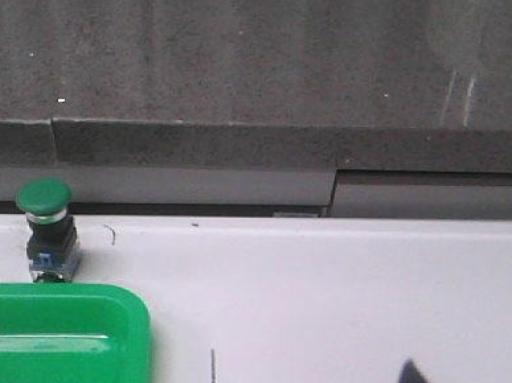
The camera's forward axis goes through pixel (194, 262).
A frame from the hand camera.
### I need the 3D location of the green button in the camera's coordinate frame (x right, y up, z forward). What is it in cm?
(-10.5, 4.6, 45.8)

